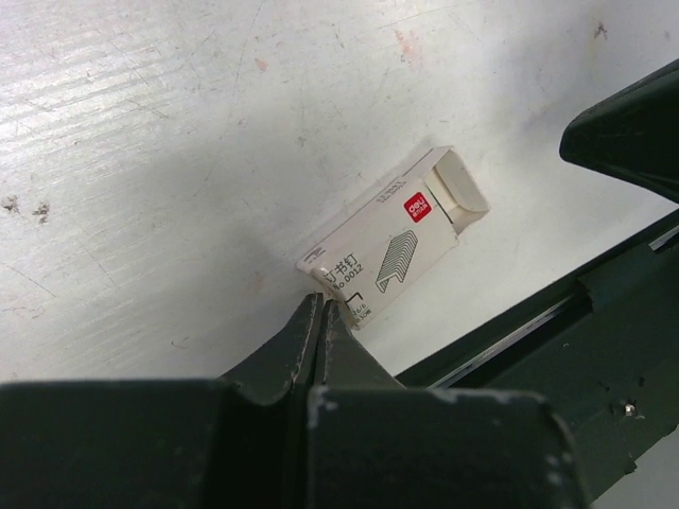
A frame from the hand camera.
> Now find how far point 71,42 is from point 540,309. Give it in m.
0.222 m
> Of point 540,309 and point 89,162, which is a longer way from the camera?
Point 540,309
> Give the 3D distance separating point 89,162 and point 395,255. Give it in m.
0.100 m
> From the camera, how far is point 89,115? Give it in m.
0.118 m
